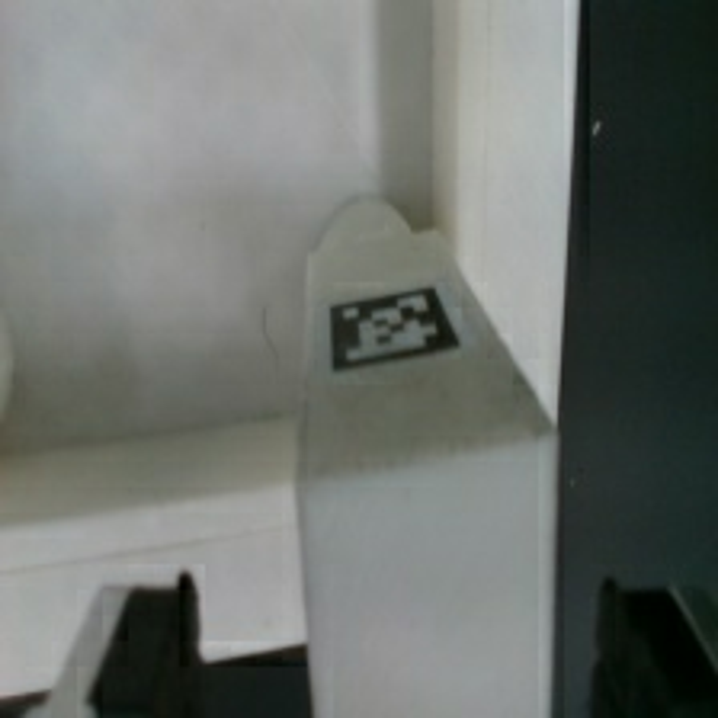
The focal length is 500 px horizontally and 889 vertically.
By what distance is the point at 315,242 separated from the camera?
0.144m

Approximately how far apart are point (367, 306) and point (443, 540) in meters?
0.041

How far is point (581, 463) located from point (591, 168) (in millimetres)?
55

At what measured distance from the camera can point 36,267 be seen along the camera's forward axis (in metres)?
0.138

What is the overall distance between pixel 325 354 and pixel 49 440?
0.341 ft

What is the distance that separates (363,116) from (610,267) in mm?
81

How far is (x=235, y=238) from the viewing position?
142 millimetres

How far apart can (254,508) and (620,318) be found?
0.382 feet

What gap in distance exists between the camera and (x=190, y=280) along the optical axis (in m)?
0.143

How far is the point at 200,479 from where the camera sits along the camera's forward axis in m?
0.130

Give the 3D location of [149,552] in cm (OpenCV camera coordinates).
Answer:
(-5.4, 2.8, 12.9)

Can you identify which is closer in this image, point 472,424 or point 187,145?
point 472,424

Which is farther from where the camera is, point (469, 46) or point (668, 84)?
point (668, 84)

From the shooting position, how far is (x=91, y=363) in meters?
0.144

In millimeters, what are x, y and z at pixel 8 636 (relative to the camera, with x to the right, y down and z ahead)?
(-91, 41, 130)

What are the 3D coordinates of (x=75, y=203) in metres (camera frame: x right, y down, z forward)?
(-0.077, -0.023, 0.136)

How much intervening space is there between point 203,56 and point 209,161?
15mm

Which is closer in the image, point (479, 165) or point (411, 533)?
point (411, 533)

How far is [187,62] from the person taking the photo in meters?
0.132

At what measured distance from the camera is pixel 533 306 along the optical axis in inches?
4.91

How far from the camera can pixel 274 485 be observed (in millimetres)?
129

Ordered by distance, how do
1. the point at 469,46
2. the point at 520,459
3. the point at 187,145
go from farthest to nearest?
the point at 187,145 → the point at 469,46 → the point at 520,459

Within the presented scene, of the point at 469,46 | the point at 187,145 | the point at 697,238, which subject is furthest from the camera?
the point at 697,238
